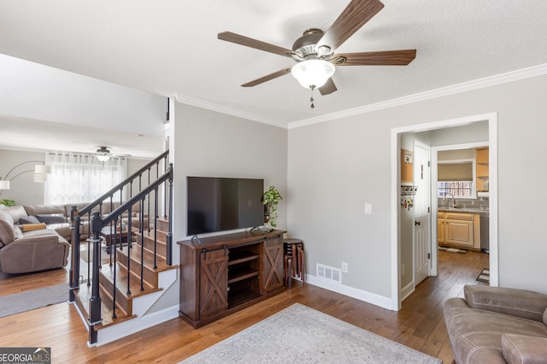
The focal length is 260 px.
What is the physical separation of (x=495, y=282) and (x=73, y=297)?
4.58 metres

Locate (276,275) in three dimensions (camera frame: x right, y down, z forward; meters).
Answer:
(0.04, 1.25, 3.53)

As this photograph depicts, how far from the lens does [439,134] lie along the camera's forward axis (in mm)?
4191

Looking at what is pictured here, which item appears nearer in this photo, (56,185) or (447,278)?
(447,278)

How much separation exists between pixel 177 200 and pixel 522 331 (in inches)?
121

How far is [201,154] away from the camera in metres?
3.18

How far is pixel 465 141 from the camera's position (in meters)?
3.98

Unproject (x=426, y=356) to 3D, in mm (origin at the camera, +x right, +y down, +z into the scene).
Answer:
(1292, 1481, 2232)

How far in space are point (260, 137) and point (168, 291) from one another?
2314 mm

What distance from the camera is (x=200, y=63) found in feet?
7.18

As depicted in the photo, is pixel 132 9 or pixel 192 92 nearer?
pixel 132 9

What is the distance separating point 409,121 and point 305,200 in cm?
179

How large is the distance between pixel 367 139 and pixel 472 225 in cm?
426

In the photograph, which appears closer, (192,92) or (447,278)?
(192,92)

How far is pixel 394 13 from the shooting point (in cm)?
153

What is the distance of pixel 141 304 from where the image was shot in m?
2.63

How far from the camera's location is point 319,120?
3.85 metres

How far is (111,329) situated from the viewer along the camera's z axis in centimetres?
242

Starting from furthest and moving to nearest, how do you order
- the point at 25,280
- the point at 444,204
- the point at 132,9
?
the point at 444,204, the point at 25,280, the point at 132,9

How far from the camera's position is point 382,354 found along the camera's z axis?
2.28 m

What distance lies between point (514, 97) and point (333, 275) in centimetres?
279

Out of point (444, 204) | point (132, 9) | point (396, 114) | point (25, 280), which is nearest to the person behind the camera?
point (132, 9)

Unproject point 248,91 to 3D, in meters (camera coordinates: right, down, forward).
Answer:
(-0.27, -0.98, 2.83)
